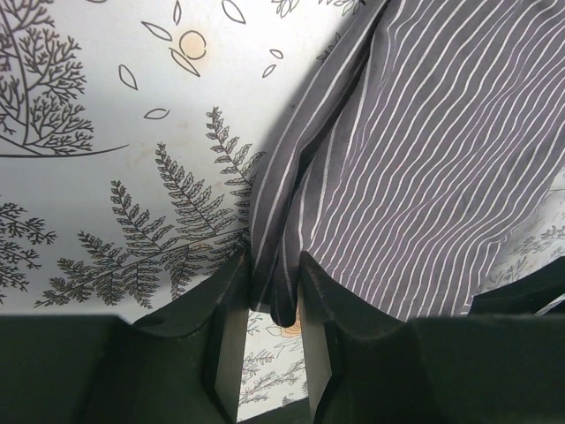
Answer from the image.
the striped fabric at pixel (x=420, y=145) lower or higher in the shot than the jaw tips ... higher
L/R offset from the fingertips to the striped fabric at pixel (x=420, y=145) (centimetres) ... right 6.4
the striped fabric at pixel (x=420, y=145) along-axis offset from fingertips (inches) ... 1.5
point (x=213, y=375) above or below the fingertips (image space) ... below
